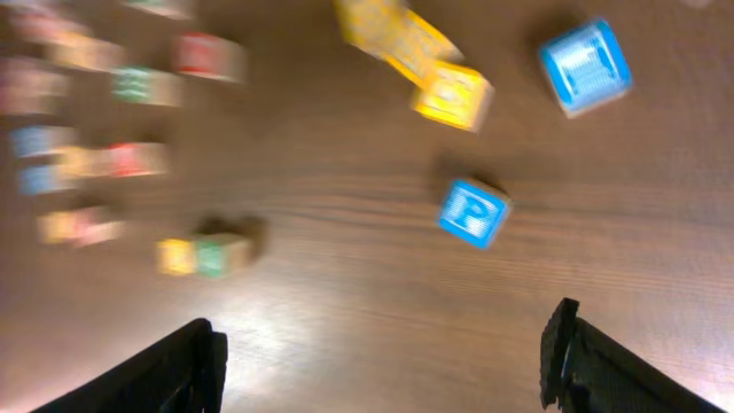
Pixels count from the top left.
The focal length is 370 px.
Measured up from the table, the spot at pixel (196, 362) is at 0.200m.
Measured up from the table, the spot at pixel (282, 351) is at 0.000m.
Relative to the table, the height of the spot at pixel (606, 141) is 0.000m.
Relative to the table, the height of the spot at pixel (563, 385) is 0.159m.
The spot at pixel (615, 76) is 0.031m above the table.
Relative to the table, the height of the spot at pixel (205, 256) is 0.030m.
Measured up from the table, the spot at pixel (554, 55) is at 0.030m.
